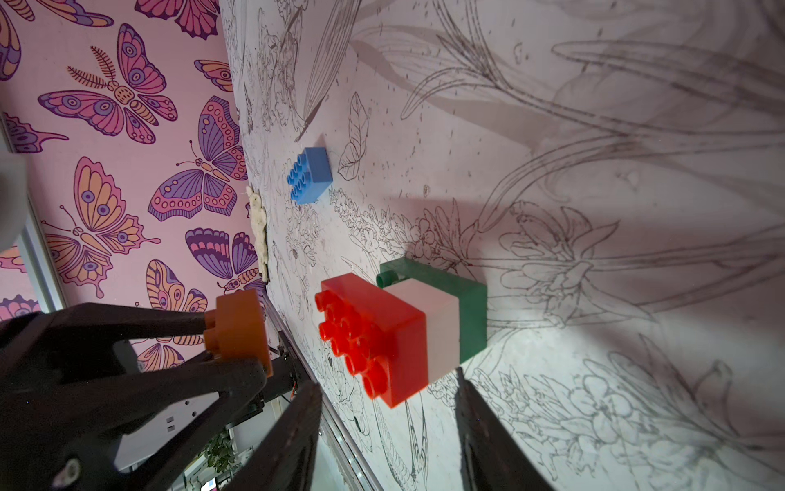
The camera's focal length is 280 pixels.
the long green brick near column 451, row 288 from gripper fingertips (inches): 2.1
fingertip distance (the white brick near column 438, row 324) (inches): 1.3
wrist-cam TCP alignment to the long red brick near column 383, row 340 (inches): left: 0.1; up: 0.5
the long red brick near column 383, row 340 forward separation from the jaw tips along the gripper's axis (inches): 0.5
